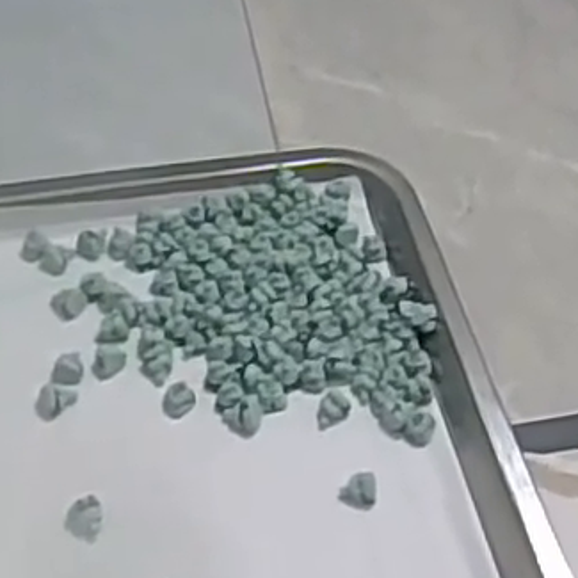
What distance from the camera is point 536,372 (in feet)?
1.658

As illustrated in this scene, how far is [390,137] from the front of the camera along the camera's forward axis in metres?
0.605

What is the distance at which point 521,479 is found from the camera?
17.21 inches

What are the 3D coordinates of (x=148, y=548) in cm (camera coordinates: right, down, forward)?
(-5.1, 9.7, 44.2)

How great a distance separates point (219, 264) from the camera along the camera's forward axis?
53.1 centimetres

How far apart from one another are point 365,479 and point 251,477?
4.6 cm

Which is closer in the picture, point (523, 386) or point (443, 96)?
point (523, 386)

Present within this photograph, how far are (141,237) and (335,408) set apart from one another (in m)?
0.134

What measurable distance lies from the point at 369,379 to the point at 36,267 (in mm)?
166

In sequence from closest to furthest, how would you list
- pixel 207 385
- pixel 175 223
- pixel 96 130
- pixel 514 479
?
1. pixel 514 479
2. pixel 207 385
3. pixel 175 223
4. pixel 96 130

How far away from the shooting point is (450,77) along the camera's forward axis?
64.9 cm

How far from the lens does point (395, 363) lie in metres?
0.491

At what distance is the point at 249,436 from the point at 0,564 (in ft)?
0.339

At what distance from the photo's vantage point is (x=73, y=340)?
507mm

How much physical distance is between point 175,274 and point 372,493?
5.67 inches

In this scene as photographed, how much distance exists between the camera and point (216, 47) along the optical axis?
66.6 cm

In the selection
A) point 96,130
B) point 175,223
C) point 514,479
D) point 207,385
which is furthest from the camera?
point 96,130

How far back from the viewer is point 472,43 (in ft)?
2.203

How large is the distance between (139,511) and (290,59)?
1.003ft

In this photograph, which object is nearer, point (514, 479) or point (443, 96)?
point (514, 479)

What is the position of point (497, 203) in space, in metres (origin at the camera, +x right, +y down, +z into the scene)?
(0.109, -0.044, 0.577)

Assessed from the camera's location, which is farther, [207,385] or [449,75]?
[449,75]

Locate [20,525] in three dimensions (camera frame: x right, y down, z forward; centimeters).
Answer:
(-9.9, 8.8, 44.9)
